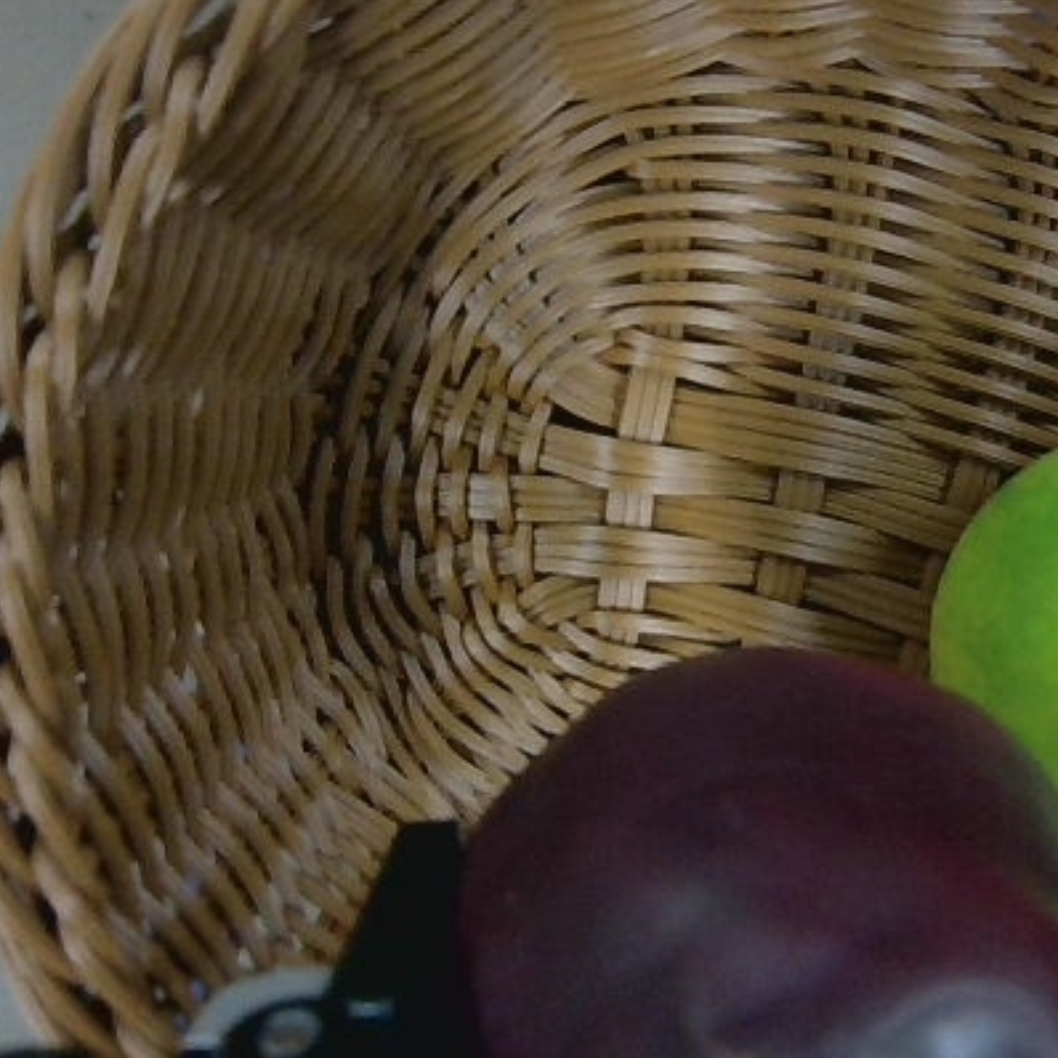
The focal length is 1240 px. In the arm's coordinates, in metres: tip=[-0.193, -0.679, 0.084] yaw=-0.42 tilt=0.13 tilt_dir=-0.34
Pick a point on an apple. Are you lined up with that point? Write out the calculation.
Apple: pixel (782, 851)
Where the gripper would land: (684, 692)
Error right in the image: about -0.004 m
Error up in the image: about 0.019 m (measured in the arm's xy plane; from this camera angle, the point appears below the landing spot)
Image right, in the arm's axes = (cos(yaw), sin(yaw)) = (cos(-0.42), sin(-0.42)) = (0.913, -0.408)
Image up, in the arm's axes = (-sin(yaw), cos(yaw)) = (0.408, 0.913)
Move = error right * image right + error up * image up = -0.004 * (0.913, -0.408) + 0.019 * (0.408, 0.913) = (0.004, 0.019) m
Target = tip + move = (-0.193, -0.679) + (0.004, 0.019) = (-0.189, -0.660) m
Length of the move = sqrt(0.004^2 + 0.019^2) = 0.019 m
Lined up (within 0.02 m)? 0.019 < 0.02, so yes
